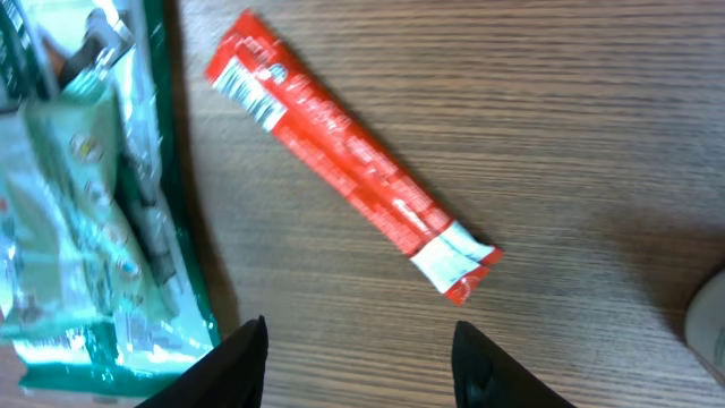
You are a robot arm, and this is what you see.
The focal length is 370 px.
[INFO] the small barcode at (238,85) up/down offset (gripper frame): up 5.2 centimeters
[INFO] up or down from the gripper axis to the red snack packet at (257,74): up
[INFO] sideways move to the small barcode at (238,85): left 5.1 centimeters
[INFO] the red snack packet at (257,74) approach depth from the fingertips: 8.7 centimeters
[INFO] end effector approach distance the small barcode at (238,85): 8.9 centimeters
